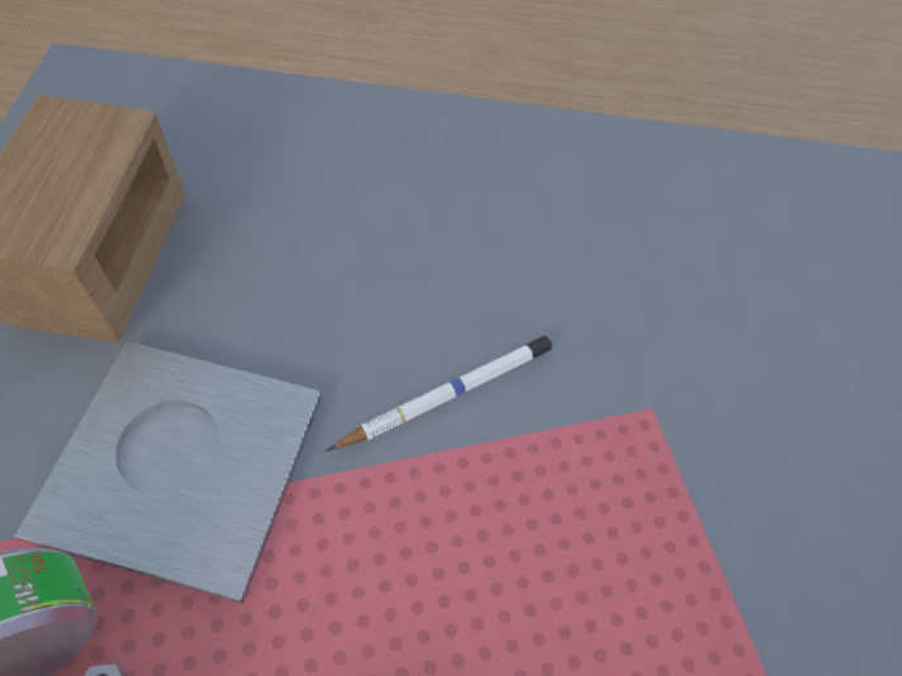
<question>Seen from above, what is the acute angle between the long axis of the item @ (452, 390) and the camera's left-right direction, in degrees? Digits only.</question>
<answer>30</answer>
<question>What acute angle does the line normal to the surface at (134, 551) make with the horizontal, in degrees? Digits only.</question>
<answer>90</answer>
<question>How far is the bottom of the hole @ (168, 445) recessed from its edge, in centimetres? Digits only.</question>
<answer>0.6</answer>
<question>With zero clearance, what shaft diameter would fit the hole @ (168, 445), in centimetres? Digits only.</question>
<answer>5.3</answer>
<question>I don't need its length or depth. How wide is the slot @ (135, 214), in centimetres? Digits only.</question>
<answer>3.6</answer>
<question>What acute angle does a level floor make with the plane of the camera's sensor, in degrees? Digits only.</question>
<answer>31</answer>
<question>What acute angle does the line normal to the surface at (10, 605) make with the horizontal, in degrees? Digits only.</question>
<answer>54</answer>
